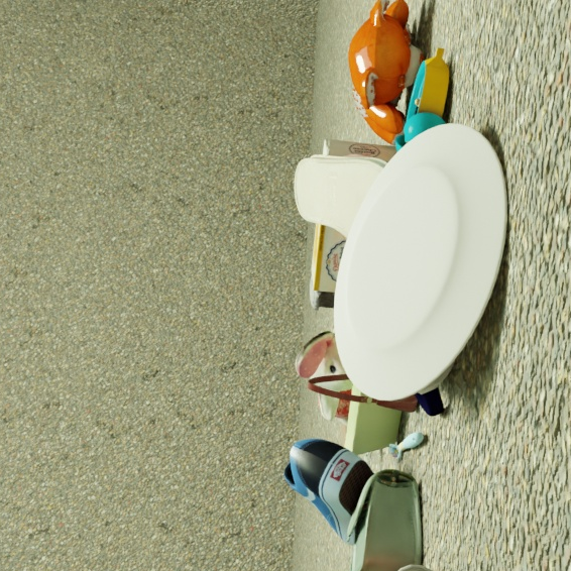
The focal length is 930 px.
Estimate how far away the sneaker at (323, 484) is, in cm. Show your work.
Edge pixels: (284, 468), (354, 540)
Physical size parallel to the image plane ≈ 12.0 cm
Size in pixels = sqrt((354 - 284)^2 + (540 - 468)^2) = 100 px
Depth = focal length * physical size / size in pixels = 930 * 12.0 / 100 = 111.6 cm
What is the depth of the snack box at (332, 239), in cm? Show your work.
Edge pixels: (380, 141), (312, 297)
Physical size parallel to the image plane ≈ 23.0 cm
Size in pixels = sqrt((380 - 312)^2 + (297 - 141)^2) = 170 px
Depth = focal length * physical size / size in pixels = 930 * 23.0 / 170 = 125.8 cm
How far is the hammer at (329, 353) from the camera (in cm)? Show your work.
Edge pixels: (314, 271), (333, 418)
Physical size parallel to the image plane ≈ 21.3 cm
Size in pixels = sqrt((333 - 314)^2 + (418 - 271)^2) = 148 px
Depth = focal length * physical size / size in pixels = 930 * 21.3 / 148 = 133.8 cm
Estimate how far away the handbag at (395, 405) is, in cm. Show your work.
Edge pixels: (311, 378), (417, 407)
Physical size parallel to the image plane ≈ 12.1 cm
Size in pixels = sqrt((417 - 311)^2 + (407 - 378)^2) = 110 px
Depth = focal length * physical size / size in pixels = 930 * 12.1 / 110 = 102.3 cm
